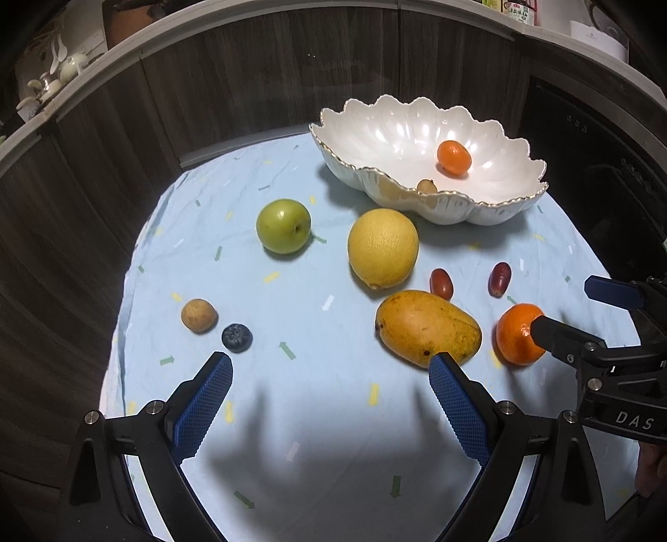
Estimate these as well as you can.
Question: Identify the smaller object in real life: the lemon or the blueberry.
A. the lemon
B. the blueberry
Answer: B

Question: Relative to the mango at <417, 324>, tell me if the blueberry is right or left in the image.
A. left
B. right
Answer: A

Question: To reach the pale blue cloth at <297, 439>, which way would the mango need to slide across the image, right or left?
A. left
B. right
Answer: A

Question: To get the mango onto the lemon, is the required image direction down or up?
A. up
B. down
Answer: A

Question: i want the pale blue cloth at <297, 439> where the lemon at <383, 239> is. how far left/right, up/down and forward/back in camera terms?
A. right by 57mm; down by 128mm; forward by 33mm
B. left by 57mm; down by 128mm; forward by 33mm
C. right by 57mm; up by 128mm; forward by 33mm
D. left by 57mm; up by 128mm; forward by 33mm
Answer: C

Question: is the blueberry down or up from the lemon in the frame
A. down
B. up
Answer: A

